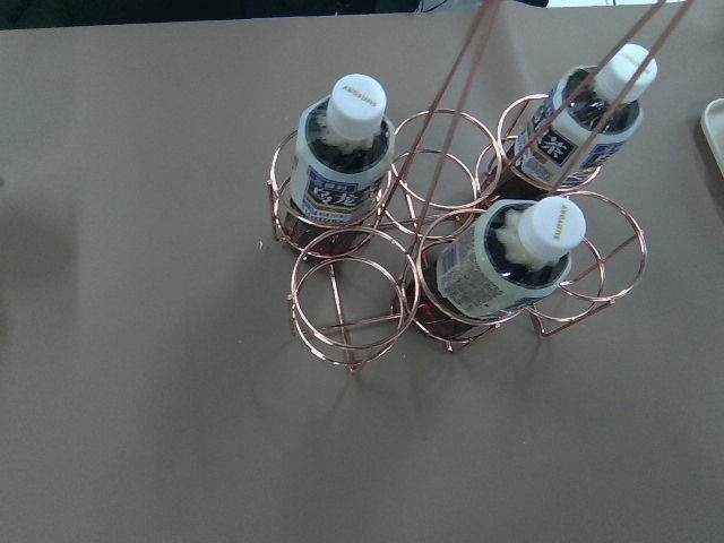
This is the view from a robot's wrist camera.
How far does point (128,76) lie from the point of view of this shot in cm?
Approximately 51.8 cm
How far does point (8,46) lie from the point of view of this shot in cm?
Approximately 51.3 cm
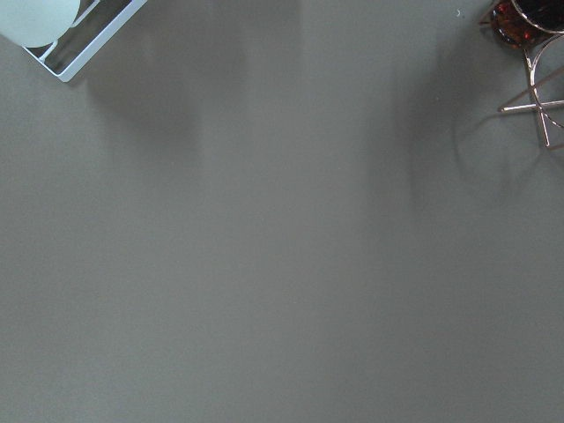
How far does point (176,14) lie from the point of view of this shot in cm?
Approximately 39.5 cm
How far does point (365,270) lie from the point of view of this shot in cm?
Approximately 38.0 cm
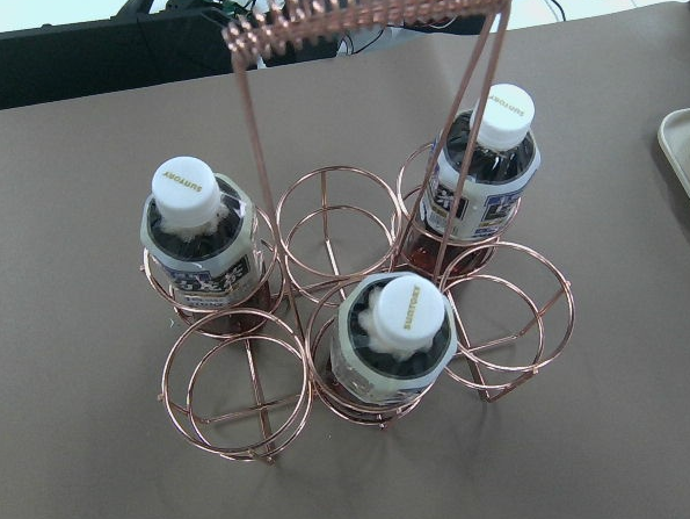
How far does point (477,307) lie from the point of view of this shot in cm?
Approximately 46.3 cm
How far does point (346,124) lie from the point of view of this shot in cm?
Approximately 54.1 cm
